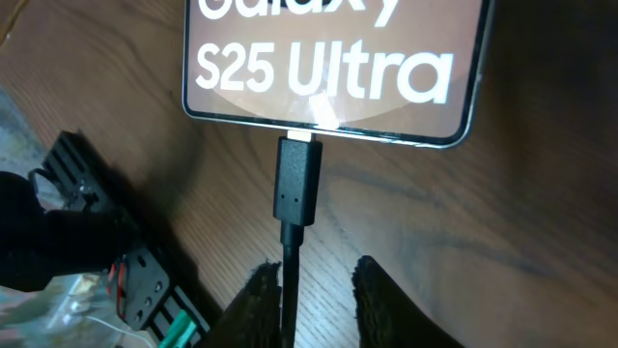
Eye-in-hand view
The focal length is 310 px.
**What is the current distance between the fingertips and the phone at 328,58? Roughly is fine.**
approximately 0.07 m

